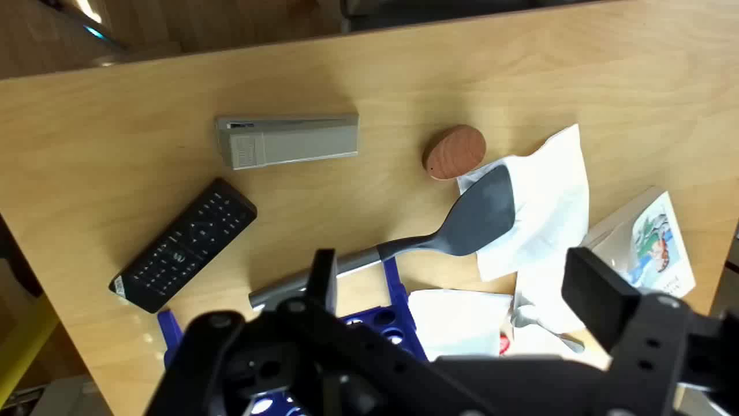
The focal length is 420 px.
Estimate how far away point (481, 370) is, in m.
0.093
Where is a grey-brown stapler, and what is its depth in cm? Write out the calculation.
Location: (291, 141)
Opposite edges: (287, 116), (288, 163)
Apparent size = √((288 - 287)² + (163 - 116)²) = 47 px
Actual size ≈ 4.6 cm
Distance = focal length · actual size / apparent size = 420 · 4.6 / 47 = 41.1 cm
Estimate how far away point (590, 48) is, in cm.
46.3
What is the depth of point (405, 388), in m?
0.078
